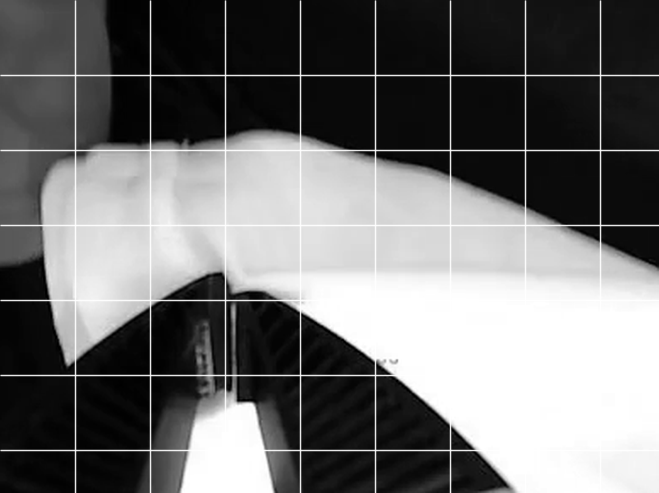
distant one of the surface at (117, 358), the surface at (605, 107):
the surface at (605, 107)
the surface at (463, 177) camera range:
19.2 centimeters
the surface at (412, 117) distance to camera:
19.2 centimeters
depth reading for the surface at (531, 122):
18.8 centimeters
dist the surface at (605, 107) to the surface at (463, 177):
3.7 centimeters
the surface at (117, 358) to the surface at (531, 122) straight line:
12.1 centimeters
